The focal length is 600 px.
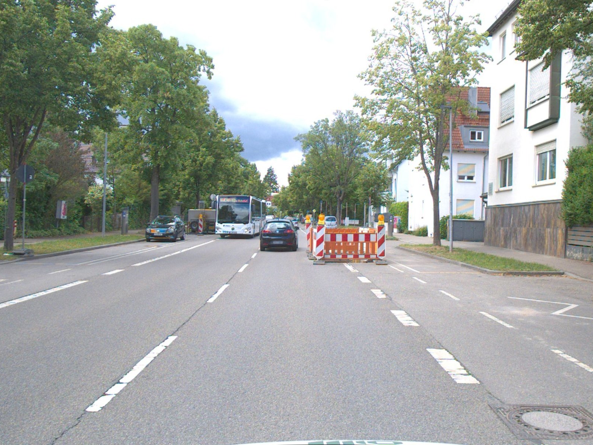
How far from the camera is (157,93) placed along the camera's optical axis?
44.5 meters

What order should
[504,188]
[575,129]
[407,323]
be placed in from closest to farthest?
[407,323] < [575,129] < [504,188]

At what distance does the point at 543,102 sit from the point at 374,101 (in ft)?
26.0

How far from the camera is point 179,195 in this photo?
6061 centimetres

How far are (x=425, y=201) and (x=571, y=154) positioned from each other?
94.4 ft

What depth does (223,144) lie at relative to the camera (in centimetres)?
6066

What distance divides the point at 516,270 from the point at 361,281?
531 centimetres

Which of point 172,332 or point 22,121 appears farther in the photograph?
point 22,121

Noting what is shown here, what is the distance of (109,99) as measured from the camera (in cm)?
1992

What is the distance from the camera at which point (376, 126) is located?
1041 inches

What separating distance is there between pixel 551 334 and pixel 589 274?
31.3 feet

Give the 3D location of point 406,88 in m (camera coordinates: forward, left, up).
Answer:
(27.23, -5.06, 5.87)

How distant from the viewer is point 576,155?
20.9 metres

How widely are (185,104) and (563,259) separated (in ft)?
95.9

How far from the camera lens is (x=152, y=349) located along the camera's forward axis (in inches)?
282

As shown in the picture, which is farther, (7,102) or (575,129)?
(575,129)

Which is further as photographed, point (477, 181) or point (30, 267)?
point (477, 181)

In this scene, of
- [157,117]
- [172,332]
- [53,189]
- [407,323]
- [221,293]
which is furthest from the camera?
[157,117]

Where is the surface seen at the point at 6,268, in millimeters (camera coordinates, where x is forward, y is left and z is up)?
(17978, 8497, -1275)

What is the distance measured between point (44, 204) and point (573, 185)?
26.7 metres

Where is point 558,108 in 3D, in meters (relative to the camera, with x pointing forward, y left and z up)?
(22.21, -9.91, 4.11)

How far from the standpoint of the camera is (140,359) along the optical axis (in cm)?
666

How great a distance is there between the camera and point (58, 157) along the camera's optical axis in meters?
33.3
